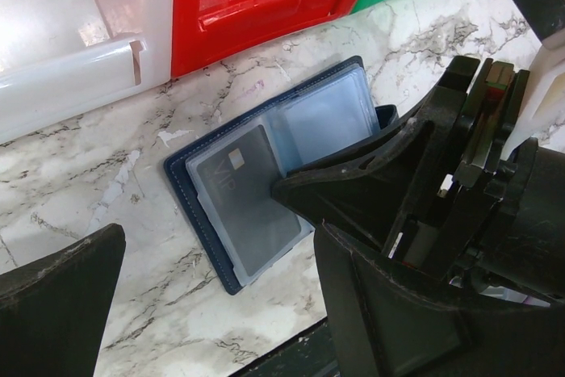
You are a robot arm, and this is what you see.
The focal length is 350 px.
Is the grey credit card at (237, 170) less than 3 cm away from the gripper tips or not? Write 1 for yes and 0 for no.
0
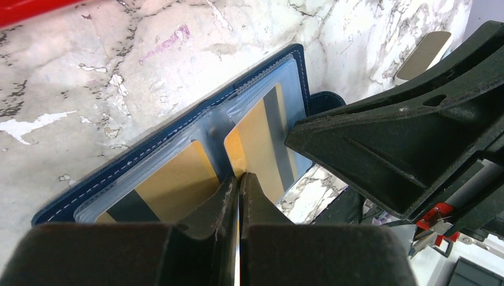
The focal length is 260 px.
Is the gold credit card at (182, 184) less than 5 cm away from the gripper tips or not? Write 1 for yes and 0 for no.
1
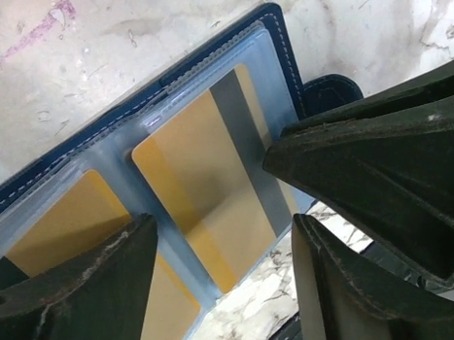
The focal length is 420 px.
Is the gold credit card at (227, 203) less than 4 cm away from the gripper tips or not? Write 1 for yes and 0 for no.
1
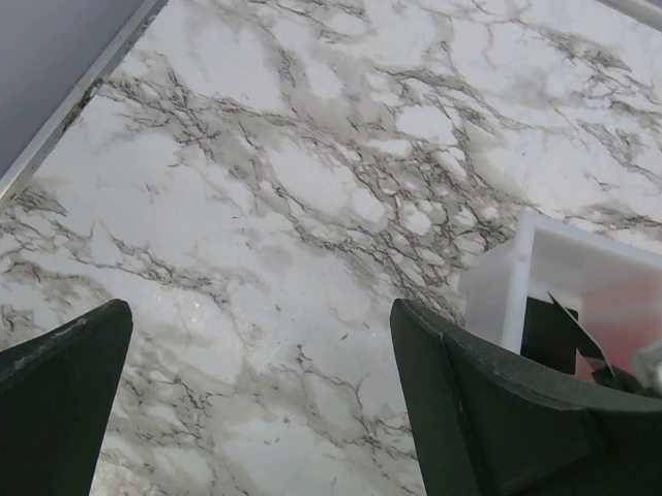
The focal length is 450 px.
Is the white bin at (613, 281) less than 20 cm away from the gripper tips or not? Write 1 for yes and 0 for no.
0
